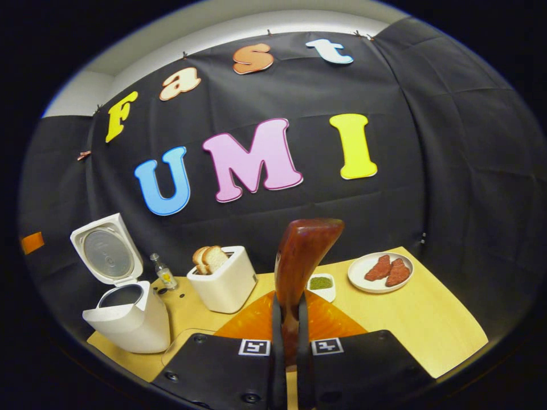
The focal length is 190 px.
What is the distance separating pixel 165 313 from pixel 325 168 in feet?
2.654

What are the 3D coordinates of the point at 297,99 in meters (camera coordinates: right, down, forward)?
(0.089, -0.490, 0.623)

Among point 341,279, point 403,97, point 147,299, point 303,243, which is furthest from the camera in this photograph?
point 403,97

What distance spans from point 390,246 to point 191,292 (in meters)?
0.888

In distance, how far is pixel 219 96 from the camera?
645 millimetres

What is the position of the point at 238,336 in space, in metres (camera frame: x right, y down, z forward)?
(-0.021, 0.079, 0.071)

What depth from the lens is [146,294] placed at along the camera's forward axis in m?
0.351

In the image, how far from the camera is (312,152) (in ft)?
2.170

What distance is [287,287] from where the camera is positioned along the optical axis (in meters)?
0.101

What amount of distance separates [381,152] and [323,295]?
2.126ft

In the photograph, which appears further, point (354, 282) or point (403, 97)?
point (403, 97)

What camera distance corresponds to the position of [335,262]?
73.3cm

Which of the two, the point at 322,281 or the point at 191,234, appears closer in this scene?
the point at 322,281

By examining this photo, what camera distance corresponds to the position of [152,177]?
0.743 metres

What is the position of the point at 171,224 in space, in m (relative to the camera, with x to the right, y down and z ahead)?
(-0.496, 0.100, 0.778)

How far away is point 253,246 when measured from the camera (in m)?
0.758

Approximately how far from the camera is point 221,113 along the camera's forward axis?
2.172 ft

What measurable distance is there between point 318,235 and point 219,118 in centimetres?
76.5

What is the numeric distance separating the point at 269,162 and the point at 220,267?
0.463m

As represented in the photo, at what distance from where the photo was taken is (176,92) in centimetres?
65.0

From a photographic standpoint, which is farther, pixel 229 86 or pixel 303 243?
pixel 229 86

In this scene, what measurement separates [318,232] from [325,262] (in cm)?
72.7

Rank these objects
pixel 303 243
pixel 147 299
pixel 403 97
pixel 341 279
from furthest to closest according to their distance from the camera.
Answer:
1. pixel 403 97
2. pixel 341 279
3. pixel 147 299
4. pixel 303 243
